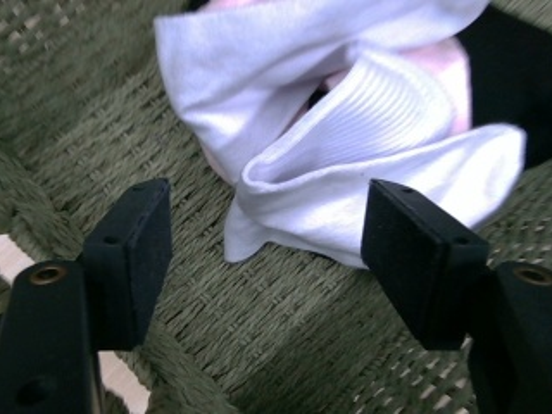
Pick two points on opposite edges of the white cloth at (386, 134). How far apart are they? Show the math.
True size ≈ 15.5 cm
Edge pixels: (195, 134), (525, 134)
Size in the image = 525 - 195 = 330 px
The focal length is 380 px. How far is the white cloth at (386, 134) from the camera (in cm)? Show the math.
Depth = focal length × true size / size in the image = 380 × 15.5 / 330 = 17.8 cm
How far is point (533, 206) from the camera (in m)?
0.213
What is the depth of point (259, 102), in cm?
17.7
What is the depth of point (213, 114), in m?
0.172
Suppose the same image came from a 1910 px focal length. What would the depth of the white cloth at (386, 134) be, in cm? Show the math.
Depth = focal length × true size / size in the image = 1910 × 15.5 / 330 = 89.7 cm
